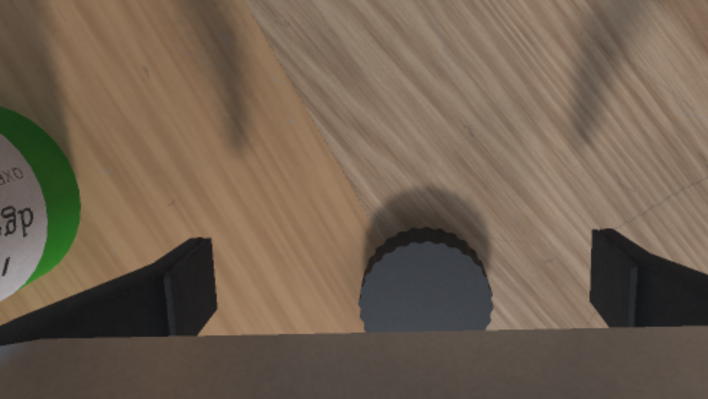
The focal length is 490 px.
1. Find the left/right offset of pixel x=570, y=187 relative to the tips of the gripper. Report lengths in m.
Right 0.05m
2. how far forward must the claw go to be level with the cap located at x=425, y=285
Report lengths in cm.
2cm
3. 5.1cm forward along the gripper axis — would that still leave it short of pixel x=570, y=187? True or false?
False
